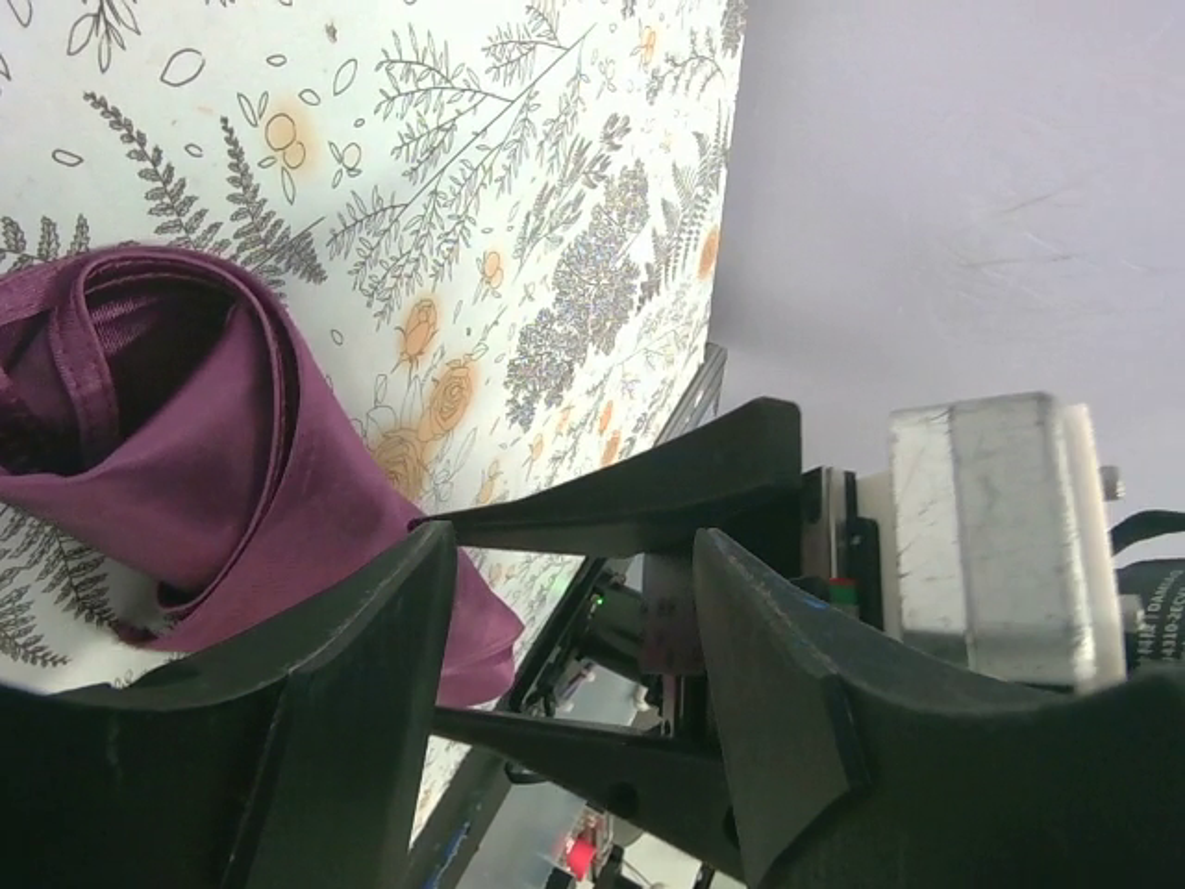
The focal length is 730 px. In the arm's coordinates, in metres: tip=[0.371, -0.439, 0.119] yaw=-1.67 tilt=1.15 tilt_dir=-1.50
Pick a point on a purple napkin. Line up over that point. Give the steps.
Purple napkin: at (174, 426)
Where the gripper would land: (315, 448)
Error right in the image ~ -0.027 m
Error up in the image ~ 0.025 m
Image right, in the arm's axes = (cos(yaw), sin(yaw)) = (cos(-1.67), sin(-1.67)) = (-0.099, -0.995)
Image up, in the arm's axes = (-sin(yaw), cos(yaw)) = (0.995, -0.099)
Move = error right * image right + error up * image up = -0.027 * (-0.099, -0.995) + 0.025 * (0.995, -0.099) = (0.028, 0.024) m
Goal = tip + move = (0.371, -0.439) + (0.028, 0.024) = (0.399, -0.415) m
Distance to move = sqrt(0.028**2 + 0.024**2) = 0.037 m
Lined up already (within 0.02 m)? 0.037 >= 0.02, so no
